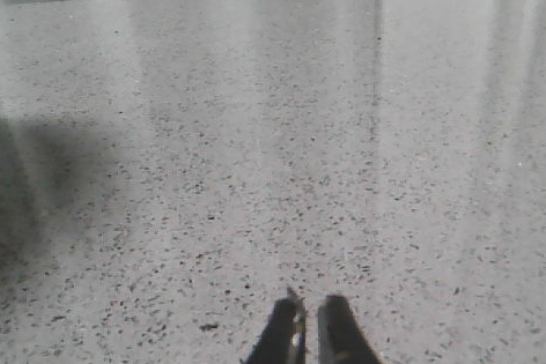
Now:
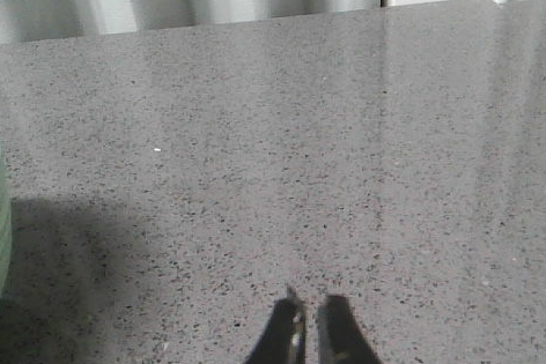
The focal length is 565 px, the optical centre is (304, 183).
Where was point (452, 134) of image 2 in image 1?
[450, 69]
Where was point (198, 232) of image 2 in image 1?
[173, 144]
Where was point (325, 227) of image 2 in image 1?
[313, 139]
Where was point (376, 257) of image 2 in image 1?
[368, 162]
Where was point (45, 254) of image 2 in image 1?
[3, 161]
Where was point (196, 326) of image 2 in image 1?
[164, 218]
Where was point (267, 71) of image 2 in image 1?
[257, 24]
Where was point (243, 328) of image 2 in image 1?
[217, 220]
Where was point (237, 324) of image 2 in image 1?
[211, 216]
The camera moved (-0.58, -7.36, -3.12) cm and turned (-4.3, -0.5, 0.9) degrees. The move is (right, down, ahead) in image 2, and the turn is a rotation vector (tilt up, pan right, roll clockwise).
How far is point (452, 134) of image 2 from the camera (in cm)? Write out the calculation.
In image 1: (450, 69)
Lens distortion: small
Corrected for the turn = (450, 69) rotated by (4.3, 0.5, -0.9) degrees = (456, 21)
Disparity in y = 21 - 134 = -113 px
Pixels from centre = 21 - 183 = -162 px
Depth = (focal length · move down - pixels from centre · move ahead) / disparity = (565 · (-7.36) - (-162) · (-3.12)) / (-113) = (-4158.4 - 505.44) / (-113) = -4663.84 / (-113) = 41.3 cm
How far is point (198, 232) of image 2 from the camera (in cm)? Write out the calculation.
In image 1: (173, 144)
Lens distortion: small
Corrected for the turn = (173, 144) rotated by (4.3, 0.5, -0.9) degrees = (176, 103)
Disparity in y = 103 - 232 = -129 px
Pixels from centre = 103 - 183 = -80 px
Depth = (focal length · move down - pixels from centre · move ahead) / disparity = (565 · (-7.36) - (-80) · (-3.12)) / (-129) = (-4158.4 - 249.6) / (-129) = -4408 / (-129) = 34.2 cm
